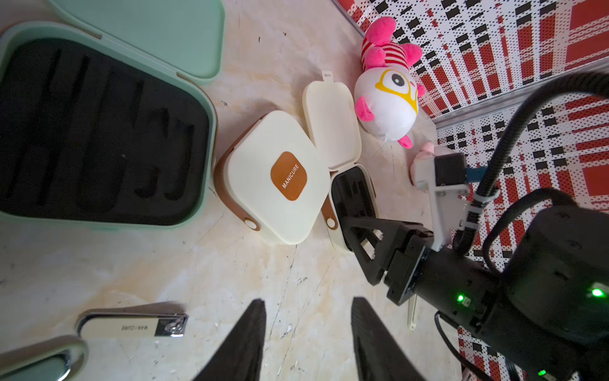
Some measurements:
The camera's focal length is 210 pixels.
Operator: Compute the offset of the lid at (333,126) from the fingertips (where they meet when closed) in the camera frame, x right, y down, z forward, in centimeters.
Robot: (3.8, -13.3, 21.1)
